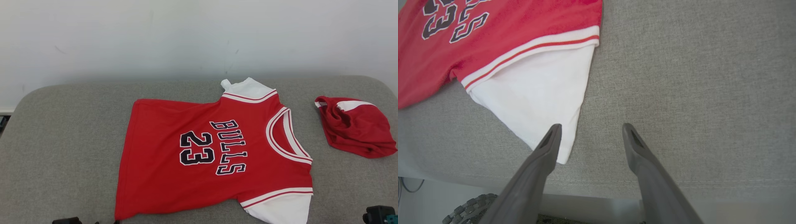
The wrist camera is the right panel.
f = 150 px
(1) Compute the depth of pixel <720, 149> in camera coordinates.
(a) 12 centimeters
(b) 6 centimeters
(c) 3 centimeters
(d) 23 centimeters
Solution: (a) 12 centimeters
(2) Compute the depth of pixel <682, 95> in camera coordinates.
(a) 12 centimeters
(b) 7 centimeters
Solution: (a) 12 centimeters
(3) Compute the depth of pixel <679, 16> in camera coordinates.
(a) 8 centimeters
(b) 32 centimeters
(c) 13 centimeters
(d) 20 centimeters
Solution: (c) 13 centimeters
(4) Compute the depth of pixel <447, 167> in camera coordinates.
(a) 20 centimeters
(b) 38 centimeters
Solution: (a) 20 centimeters
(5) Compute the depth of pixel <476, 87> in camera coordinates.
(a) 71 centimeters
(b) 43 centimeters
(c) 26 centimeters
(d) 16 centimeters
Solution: (d) 16 centimeters
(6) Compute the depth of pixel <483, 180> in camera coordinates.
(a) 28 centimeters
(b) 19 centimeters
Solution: (b) 19 centimeters
